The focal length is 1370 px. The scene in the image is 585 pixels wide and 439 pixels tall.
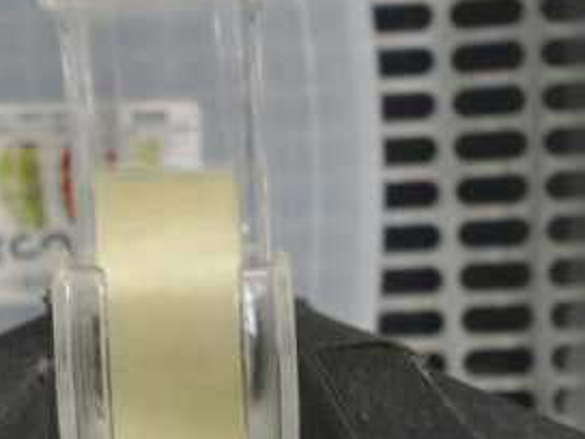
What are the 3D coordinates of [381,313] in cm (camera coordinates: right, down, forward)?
(2.9, 3.1, 45.4)

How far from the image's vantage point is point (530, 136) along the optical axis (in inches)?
17.69

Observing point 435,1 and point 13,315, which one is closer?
point 13,315

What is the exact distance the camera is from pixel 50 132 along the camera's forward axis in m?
0.355

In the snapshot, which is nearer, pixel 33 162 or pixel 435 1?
pixel 33 162

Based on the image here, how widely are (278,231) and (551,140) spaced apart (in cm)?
12.7

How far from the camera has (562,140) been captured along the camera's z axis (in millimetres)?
456

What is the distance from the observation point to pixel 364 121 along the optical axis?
0.364 meters

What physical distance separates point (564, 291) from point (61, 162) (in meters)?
0.183

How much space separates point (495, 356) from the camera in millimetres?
461

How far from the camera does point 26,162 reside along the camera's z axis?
0.355 meters

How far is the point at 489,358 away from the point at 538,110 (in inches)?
3.28

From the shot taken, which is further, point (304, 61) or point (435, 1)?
point (435, 1)

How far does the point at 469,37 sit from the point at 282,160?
4.13 inches

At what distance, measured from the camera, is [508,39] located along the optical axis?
1.485 feet

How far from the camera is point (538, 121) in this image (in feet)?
1.473

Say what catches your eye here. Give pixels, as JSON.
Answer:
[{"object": "tape dispenser", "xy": [166, 222]}]

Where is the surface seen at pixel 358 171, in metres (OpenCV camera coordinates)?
(0.017, -0.013, 0.366)
